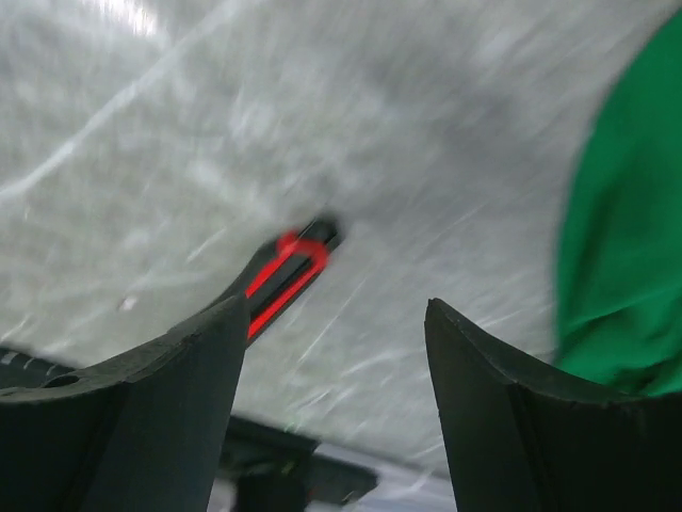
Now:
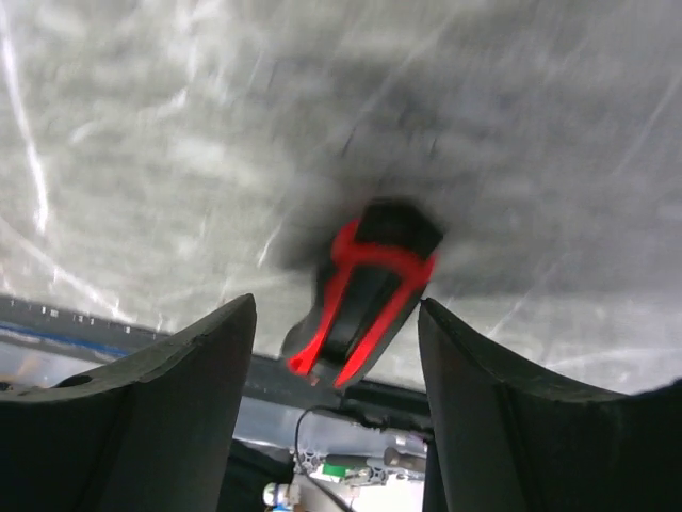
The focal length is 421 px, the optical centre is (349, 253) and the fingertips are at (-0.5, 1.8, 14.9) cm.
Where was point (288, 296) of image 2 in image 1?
[189, 294]
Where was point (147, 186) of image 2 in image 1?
[148, 184]
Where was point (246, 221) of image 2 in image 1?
[202, 223]
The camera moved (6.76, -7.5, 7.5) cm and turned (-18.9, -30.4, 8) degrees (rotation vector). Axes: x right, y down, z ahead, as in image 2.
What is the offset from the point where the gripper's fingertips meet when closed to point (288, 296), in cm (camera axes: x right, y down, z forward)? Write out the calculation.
Same point in image 1: (189, 294)
Lens distortion: small
Without the rotation = (189, 294) rotated by (18.9, 30.4, -8) degrees = (418, 157)
Parallax in y = 157 - 296 = -139 px
Pixels from centre = 157 - 253 = -96 px
Depth = (focal length * move down - pixels from centre * move ahead) / parallax = (421 * (-7.5) - (-96) * 7.5) / (-139) = (-3157.5 - (-720)) / (-139) = -2437.5 / (-139) = 17.5 cm
Right of the camera = (x - centre x) * depth / focal length = (288 - 349) * 17.5 / 421 = -2.5 cm
Down from the camera = (y - centre y) * depth / focal length = (296 - 253) * 17.5 / 421 = 1.8 cm
Offset = (right, down, depth) - fingertips = (-2.5, 1.8, 17.5) - (-0.5, 1.8, 14.9) = (-2.0, 0.0, 2.6) cm
If I closed now, would that point be between the fingertips? no
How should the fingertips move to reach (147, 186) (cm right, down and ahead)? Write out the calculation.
Same point in image 1: (148, 184)
Lens distortion: small
Without the rotation = (148, 184) rotated by (18.9, 30.4, -8) degrees = (361, 56)
Parallax in x = 361 - 147 = 214 px
Pixels from centre = 361 - 349 = 12 px
Depth = (focal length * move right - pixels from centre * move ahead) / parallax = (421 * 6.76 - 12 * 7.5) / 214 = (2845.96 - 90) / 214 = 2755.96 / 214 = 12.9 cm
Right of the camera = (x - centre x) * depth / focal length = (147 - 349) * 12.9 / 421 = -6.2 cm
Down from the camera = (y - centre y) * depth / focal length = (186 - 253) * 12.9 / 421 = -2.1 cm
Offset = (right, down, depth) - fingertips = (-6.2, -2.1, 12.9) - (-0.5, 1.8, 14.9) = (-5.7, -3.9, -2.0) cm
If I closed now, would that point be between the fingertips? no
